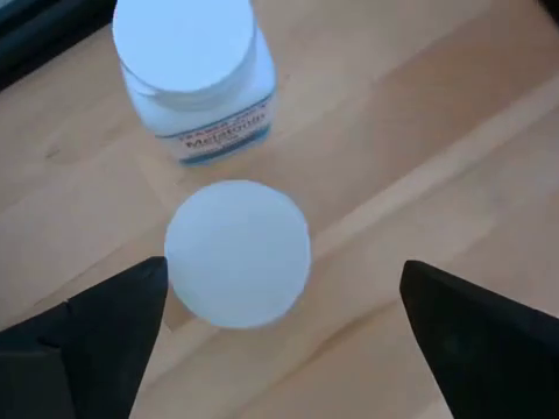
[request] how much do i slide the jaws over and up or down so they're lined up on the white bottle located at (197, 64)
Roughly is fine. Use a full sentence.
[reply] To point right at the white bottle located at (197, 64), I need to shift 1 inch to the left and 2 inches up.
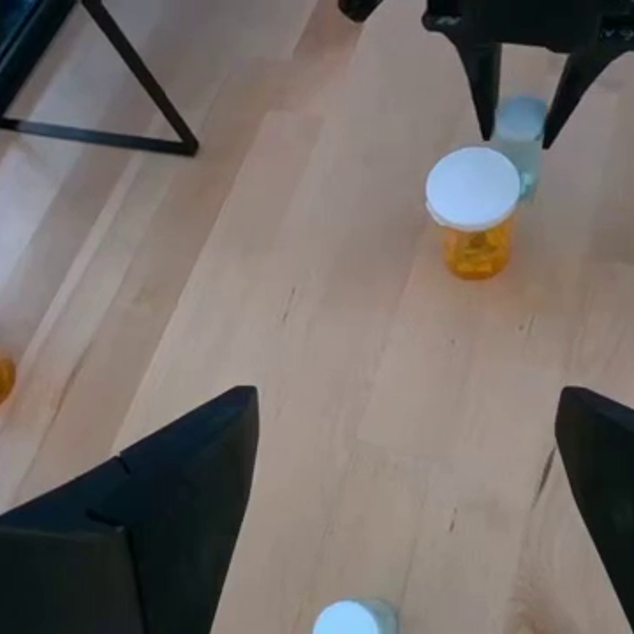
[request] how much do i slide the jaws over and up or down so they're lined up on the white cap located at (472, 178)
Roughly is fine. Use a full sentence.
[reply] To point right at the white cap located at (472, 178), I need to shift 2 inches to the right and 1 inch up.
